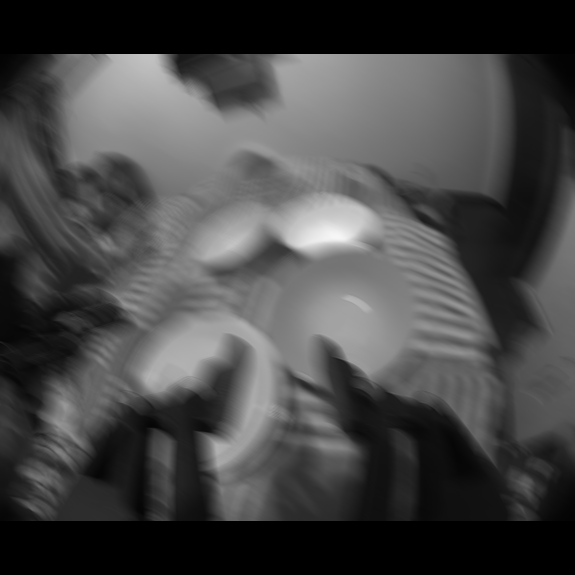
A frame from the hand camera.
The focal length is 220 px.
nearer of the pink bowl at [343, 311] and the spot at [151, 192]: the pink bowl at [343, 311]
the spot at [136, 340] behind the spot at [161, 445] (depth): 159mm
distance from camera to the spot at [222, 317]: 271mm
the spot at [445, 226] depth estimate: 1086mm
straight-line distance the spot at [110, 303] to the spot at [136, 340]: 159mm
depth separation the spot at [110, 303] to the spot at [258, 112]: 869mm
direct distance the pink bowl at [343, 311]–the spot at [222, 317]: 149mm
